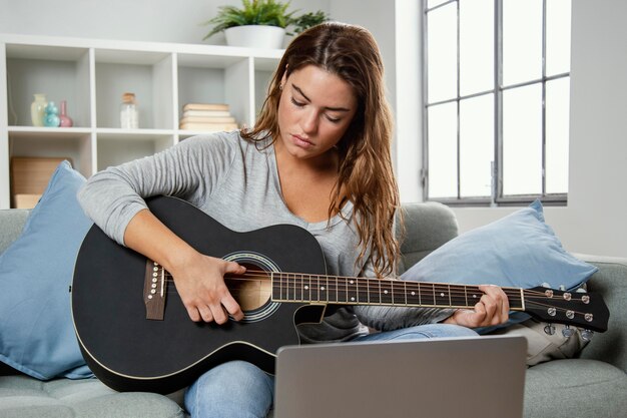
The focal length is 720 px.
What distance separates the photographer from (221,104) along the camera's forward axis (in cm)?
405

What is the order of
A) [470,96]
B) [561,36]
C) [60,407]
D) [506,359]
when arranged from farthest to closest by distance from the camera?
[470,96]
[561,36]
[60,407]
[506,359]

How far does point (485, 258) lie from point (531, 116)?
5.23ft

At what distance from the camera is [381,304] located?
4.94ft

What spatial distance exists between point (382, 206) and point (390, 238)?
76 millimetres

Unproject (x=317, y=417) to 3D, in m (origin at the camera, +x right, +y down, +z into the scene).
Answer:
(0.00, 0.27, 0.93)

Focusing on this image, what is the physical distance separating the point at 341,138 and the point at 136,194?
54 centimetres

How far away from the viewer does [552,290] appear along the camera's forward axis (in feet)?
5.12

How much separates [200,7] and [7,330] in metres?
3.02

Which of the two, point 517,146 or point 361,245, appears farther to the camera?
point 517,146

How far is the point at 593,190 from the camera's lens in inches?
107

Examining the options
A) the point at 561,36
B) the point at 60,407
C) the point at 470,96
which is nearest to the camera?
the point at 60,407

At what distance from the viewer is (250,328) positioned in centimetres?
141

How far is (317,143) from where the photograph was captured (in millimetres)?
1616

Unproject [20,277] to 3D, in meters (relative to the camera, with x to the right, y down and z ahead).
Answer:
(-0.69, 0.16, 1.70)

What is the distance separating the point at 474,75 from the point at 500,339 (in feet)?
9.62

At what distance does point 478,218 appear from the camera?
346cm

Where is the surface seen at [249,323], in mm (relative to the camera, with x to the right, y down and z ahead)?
(-124, 223, 1417)

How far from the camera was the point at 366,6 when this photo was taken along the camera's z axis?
4.30m

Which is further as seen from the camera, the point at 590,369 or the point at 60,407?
the point at 590,369

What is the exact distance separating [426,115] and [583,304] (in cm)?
271

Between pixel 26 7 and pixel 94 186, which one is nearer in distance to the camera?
pixel 94 186

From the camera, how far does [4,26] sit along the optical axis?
152 inches
